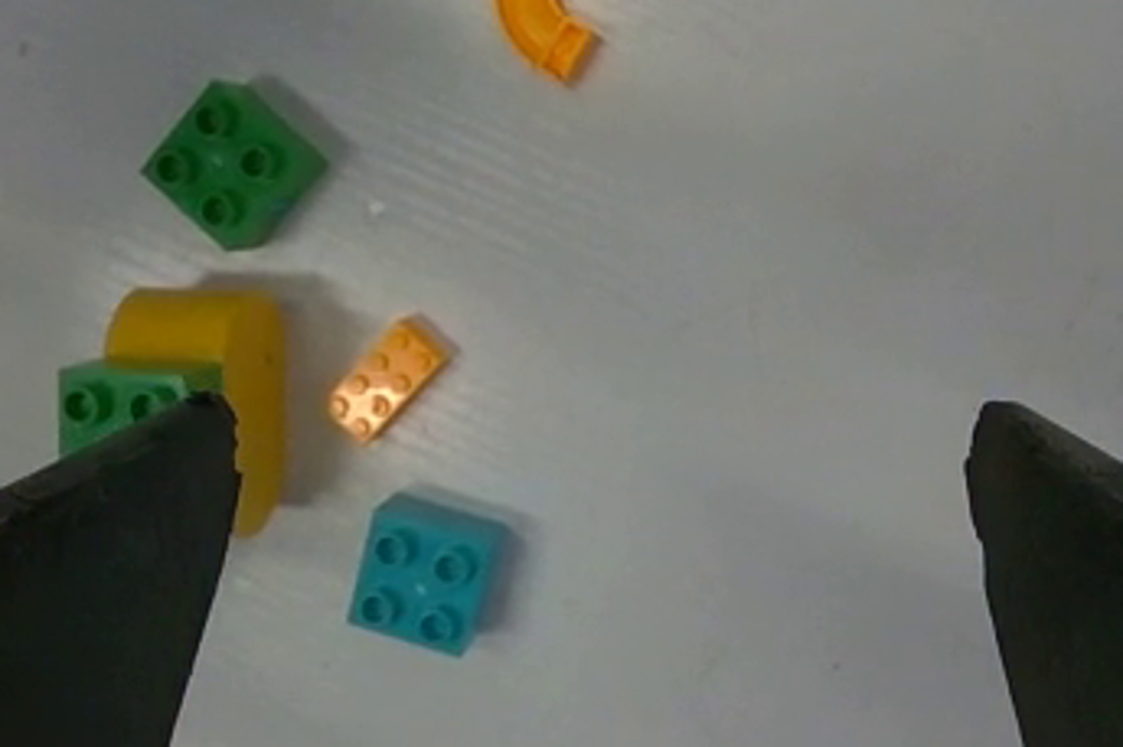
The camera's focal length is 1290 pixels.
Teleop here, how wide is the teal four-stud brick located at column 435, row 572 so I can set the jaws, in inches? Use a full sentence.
Side to side, the width of the teal four-stud brick located at column 435, row 572 is about 1.4 inches.

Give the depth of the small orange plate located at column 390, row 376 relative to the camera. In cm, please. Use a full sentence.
In camera coordinates, the small orange plate located at column 390, row 376 has a depth of 33.4 centimeters.

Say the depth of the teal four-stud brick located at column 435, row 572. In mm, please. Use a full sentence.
The distance from the camera to the teal four-stud brick located at column 435, row 572 is 323 millimeters.

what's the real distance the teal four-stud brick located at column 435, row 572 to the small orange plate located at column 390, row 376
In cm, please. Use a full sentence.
The Euclidean distance from the teal four-stud brick located at column 435, row 572 to the small orange plate located at column 390, row 376 measures 5.2 centimeters.

